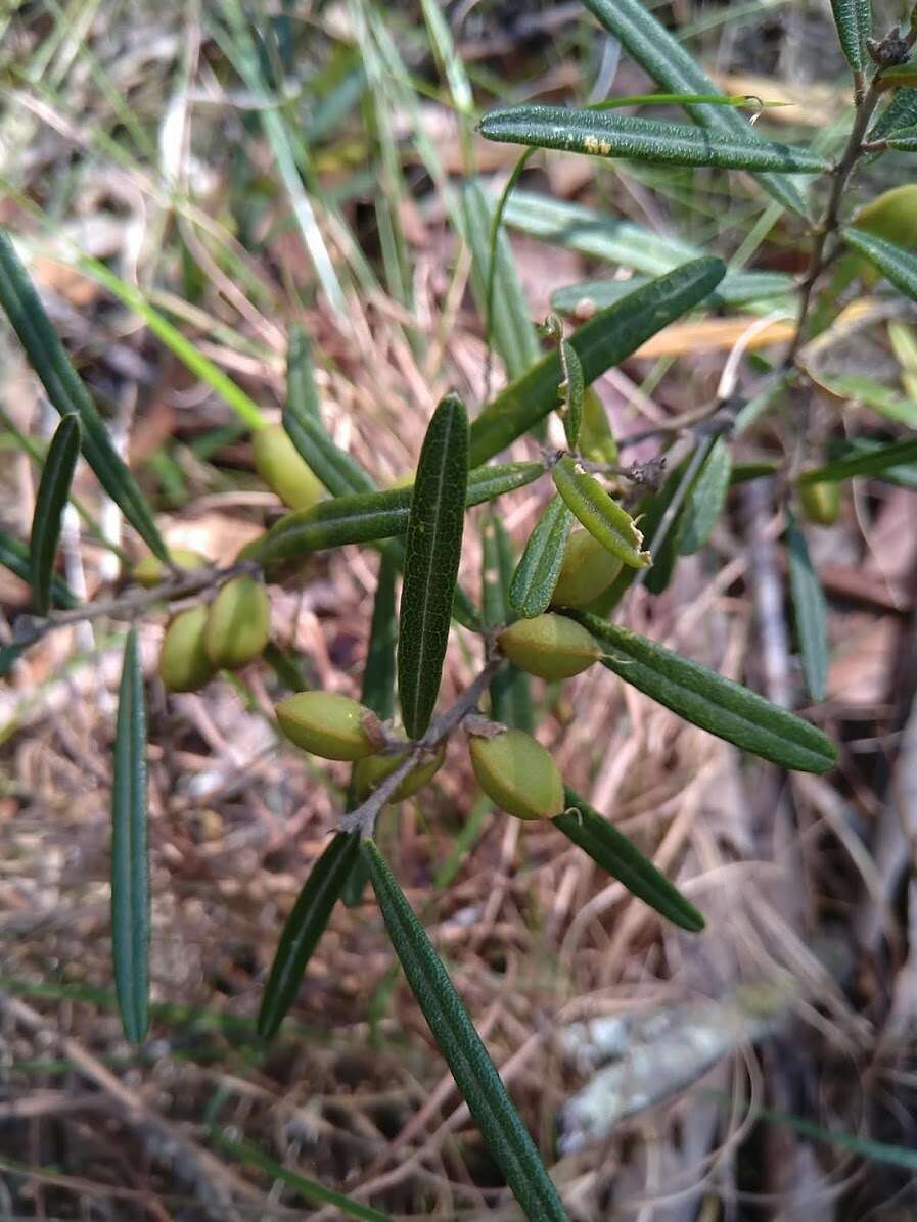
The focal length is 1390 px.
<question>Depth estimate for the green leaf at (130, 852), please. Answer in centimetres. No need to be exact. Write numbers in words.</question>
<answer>fifteen centimetres</answer>
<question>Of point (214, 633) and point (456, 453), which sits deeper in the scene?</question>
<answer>point (214, 633)</answer>
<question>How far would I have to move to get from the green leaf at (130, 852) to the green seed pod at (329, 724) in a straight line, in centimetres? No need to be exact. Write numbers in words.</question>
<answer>four centimetres</answer>
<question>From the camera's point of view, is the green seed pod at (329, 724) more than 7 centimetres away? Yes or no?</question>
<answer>yes</answer>
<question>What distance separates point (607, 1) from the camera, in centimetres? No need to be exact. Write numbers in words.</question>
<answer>fourteen centimetres</answer>
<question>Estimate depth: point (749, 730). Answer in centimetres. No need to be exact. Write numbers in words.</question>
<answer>thirteen centimetres</answer>
